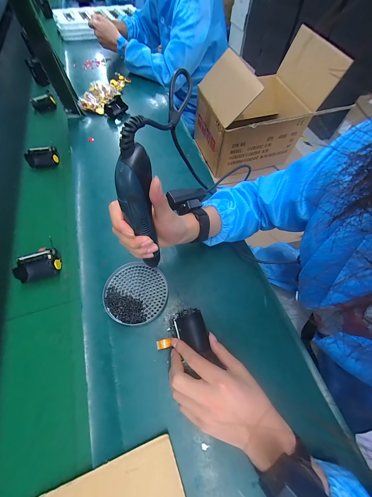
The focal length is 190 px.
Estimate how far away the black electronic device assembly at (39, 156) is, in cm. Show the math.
Endpoints: (24, 159), (58, 155)
Physical size ≈ 9.5 cm
Size in pixels = √((58 − 24)² + (159 − 155)²) = 34 px
Depth = focal length × physical size ÷ size in pixels = 190 × 9.5 ÷ 34 = 53.1 cm
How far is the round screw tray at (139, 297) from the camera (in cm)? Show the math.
Endpoints: (102, 294), (168, 294)
Physical size ≈ 12.4 cm
Size in pixels = 168 − 102 = 66 px
Depth = focal length × physical size ÷ size in pixels = 190 × 12.4 ÷ 66 = 35.7 cm
